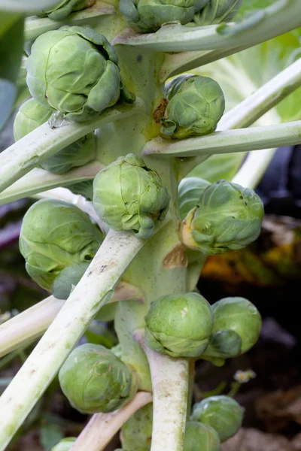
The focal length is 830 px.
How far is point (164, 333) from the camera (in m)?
0.33
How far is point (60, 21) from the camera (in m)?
0.31
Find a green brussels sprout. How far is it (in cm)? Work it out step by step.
Position in the image: (74, 73)
Endpoints: (34, 43), (132, 101)
Size in the image = √((132 − 34)² + (101 − 43)²) = 114 px
True size ≈ 4.0 cm
Distance = focal length × true size ÷ size in the image = 830 × 4.0 ÷ 114 = 29.1 cm
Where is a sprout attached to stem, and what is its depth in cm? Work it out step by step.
Position in the image: (58, 245)
Endpoints: (55, 200), (61, 298)
Size in the image = √((61 − 55)² + (298 − 200)²) = 98 px
True size ≈ 4.1 cm
Distance = focal length × true size ÷ size in the image = 830 × 4.1 ÷ 98 = 34.7 cm
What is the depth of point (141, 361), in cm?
37.1
